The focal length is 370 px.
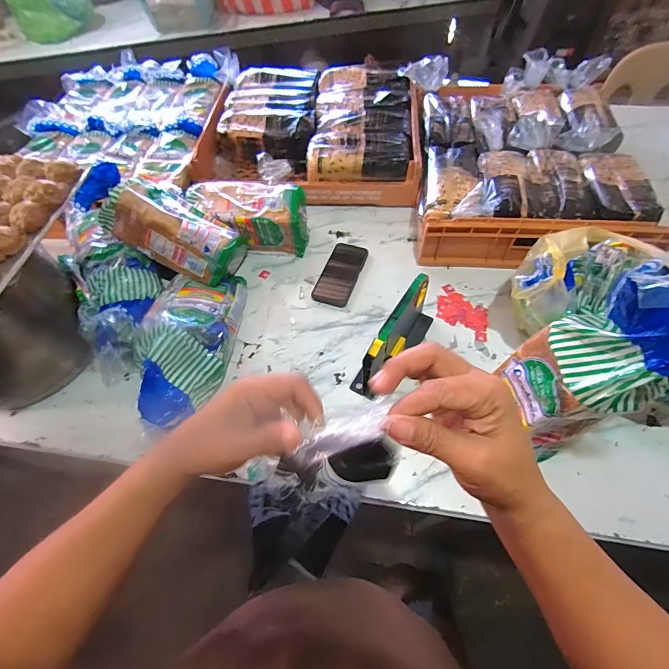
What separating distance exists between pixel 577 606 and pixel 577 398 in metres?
0.24

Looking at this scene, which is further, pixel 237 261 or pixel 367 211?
pixel 367 211

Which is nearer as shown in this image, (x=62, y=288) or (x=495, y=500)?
(x=495, y=500)

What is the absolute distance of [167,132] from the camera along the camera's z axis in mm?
983

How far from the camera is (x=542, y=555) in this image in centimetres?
23.9

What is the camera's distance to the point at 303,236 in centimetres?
81.6

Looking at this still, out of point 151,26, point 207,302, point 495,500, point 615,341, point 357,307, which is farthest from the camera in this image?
point 151,26

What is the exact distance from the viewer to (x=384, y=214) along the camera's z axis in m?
0.94

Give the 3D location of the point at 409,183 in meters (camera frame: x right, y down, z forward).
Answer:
(0.180, -0.361, 0.890)

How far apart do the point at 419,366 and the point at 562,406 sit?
0.30 metres

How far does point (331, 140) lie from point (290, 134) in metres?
0.12

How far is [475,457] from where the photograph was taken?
216 millimetres

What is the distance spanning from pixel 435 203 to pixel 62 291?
2.444ft

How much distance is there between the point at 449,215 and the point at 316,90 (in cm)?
64.5

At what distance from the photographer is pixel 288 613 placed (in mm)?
296

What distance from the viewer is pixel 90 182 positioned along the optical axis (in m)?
0.75

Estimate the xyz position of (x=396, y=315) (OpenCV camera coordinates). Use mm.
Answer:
(100, -30, 599)

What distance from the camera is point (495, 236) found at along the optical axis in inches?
29.68

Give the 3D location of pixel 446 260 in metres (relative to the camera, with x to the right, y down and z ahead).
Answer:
(0.245, -0.163, 0.815)

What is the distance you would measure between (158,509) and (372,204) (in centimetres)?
83.9

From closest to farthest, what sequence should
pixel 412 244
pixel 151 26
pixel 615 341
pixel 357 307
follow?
pixel 615 341 < pixel 357 307 < pixel 412 244 < pixel 151 26

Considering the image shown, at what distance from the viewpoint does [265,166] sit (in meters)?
0.93

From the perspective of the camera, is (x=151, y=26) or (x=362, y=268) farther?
(x=151, y=26)
